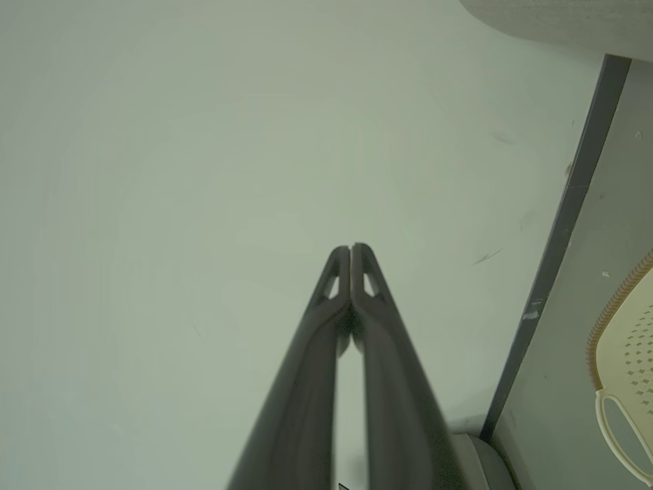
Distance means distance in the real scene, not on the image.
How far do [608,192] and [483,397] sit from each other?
2.432 feet

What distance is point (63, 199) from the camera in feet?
1.736

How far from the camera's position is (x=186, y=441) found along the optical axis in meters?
1.022

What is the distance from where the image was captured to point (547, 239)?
0.659 meters

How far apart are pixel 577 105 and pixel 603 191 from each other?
0.525ft

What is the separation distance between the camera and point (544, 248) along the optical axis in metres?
0.672

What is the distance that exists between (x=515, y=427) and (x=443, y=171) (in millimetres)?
876

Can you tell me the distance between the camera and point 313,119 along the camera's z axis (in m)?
0.493

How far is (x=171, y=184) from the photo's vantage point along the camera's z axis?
21.04 inches

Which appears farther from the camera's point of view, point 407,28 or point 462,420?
point 462,420

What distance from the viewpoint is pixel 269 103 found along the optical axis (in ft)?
1.556

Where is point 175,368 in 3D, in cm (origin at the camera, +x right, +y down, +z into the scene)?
(-36.0, 29.4, 80.3)

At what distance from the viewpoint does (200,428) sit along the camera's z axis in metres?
0.989

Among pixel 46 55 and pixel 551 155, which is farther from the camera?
pixel 551 155

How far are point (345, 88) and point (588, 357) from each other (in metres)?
0.500

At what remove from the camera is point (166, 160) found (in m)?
0.511

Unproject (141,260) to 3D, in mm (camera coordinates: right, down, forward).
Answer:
(-336, 29, 614)

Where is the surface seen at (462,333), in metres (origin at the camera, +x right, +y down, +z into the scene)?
(0.337, 0.221, 0.827)

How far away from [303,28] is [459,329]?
71.6 cm

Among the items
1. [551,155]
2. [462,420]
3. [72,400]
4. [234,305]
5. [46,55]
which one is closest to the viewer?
[46,55]

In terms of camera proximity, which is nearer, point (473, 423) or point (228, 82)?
point (228, 82)

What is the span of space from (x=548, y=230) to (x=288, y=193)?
20.05 inches

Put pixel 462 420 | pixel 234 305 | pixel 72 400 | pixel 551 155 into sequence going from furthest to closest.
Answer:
pixel 462 420, pixel 72 400, pixel 234 305, pixel 551 155
